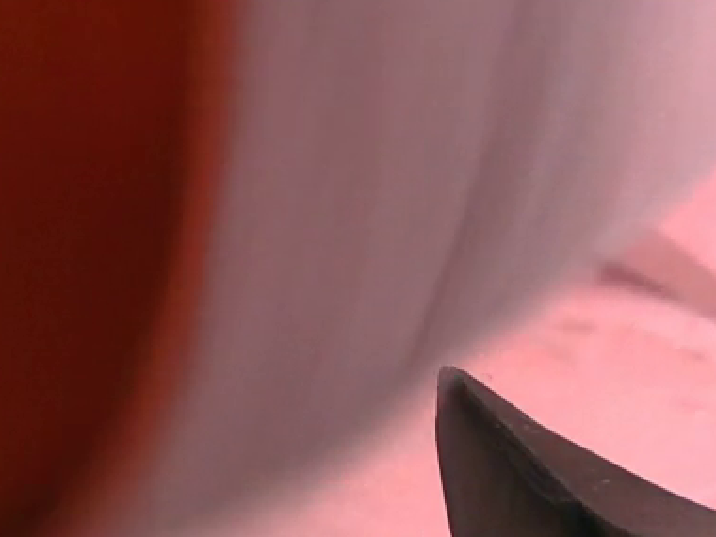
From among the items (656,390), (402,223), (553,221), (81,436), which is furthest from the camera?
(656,390)

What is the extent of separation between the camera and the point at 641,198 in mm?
205

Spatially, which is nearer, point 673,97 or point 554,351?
point 673,97

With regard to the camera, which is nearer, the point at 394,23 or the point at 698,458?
the point at 394,23

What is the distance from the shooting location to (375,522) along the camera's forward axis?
0.707ft

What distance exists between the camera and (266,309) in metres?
0.154

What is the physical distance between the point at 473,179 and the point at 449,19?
0.125 feet

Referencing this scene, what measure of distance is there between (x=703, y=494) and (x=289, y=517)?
0.741 feet

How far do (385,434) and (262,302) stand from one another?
6.4cm

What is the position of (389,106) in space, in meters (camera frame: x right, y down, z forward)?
(0.006, -0.032, 0.147)

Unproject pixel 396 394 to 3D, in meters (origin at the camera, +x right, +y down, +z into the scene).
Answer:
(0.010, 0.033, 0.191)

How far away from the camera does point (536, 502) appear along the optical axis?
0.087 m

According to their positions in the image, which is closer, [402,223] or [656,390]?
[402,223]

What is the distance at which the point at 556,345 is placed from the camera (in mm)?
220

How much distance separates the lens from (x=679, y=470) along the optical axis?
1.008ft

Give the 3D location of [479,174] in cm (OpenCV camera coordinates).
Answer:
(2.7, -2.1, 16.9)

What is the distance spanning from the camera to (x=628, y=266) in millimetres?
218

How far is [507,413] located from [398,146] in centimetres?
6.2

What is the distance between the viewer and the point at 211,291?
14.4 centimetres

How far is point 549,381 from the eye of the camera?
22.7cm

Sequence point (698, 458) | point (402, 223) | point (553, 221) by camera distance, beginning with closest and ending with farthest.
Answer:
point (402, 223), point (553, 221), point (698, 458)

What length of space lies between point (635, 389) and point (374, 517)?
0.104 m

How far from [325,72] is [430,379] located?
9.2cm
